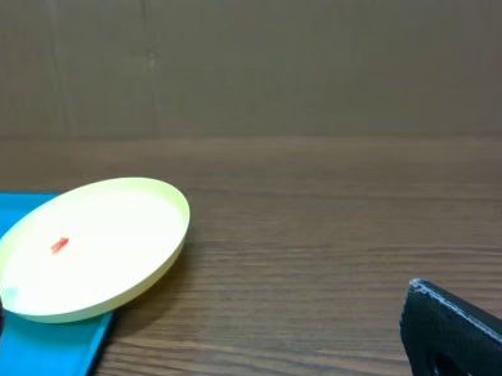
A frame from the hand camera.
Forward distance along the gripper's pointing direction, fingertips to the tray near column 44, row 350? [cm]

14.1

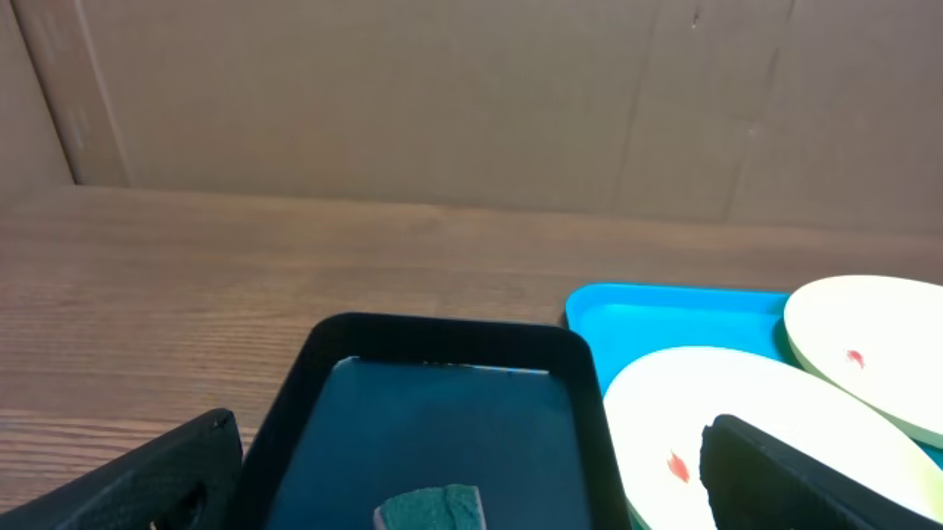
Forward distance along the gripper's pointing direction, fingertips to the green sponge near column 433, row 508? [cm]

8.0

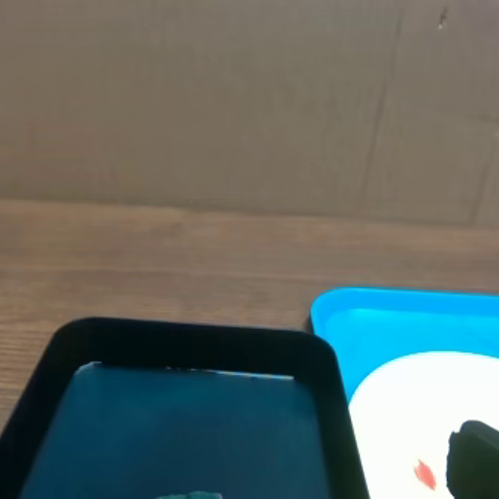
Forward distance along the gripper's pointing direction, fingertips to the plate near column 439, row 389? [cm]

18.8

